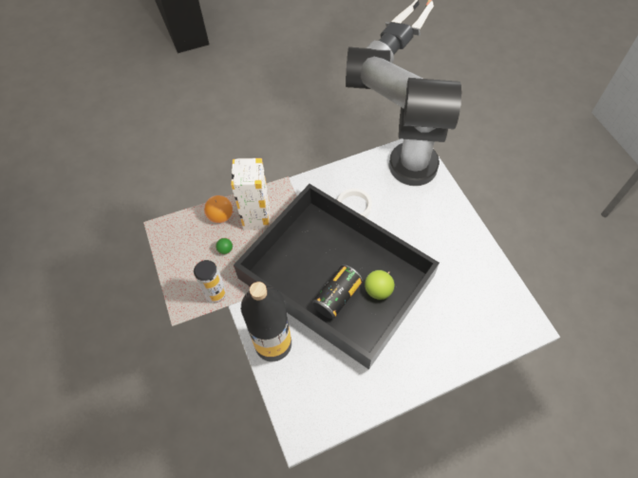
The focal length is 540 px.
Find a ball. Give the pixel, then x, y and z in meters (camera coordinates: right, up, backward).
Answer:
(224, 246), at (-0.237, -0.018, -1.367)

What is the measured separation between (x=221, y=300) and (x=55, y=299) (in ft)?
3.371

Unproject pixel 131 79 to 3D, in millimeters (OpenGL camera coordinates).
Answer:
(-888, 760, -2606)

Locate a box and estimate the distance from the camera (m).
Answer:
(251, 193), 1.290 m

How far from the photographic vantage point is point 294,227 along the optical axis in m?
1.434

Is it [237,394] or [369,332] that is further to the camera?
[237,394]

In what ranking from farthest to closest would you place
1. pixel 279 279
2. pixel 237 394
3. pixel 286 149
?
pixel 286 149
pixel 237 394
pixel 279 279

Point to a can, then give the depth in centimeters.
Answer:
(337, 291), 126.7 centimeters

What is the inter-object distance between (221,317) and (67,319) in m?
0.553

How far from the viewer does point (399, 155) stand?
151.1 centimetres

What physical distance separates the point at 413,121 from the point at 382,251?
35.7 cm

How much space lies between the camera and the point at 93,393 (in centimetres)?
186.9

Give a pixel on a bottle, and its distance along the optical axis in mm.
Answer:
(267, 321), 1052 mm

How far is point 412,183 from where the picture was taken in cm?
148.4

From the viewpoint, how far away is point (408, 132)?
1.331m

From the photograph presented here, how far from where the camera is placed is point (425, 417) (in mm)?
1796

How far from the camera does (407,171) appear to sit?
148.2 centimetres

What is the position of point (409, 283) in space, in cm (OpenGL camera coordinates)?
(22.9, -11.2, -134.5)

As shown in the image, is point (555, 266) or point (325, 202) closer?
point (325, 202)

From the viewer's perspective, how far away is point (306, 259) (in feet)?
4.544

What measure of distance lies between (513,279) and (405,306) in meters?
0.322
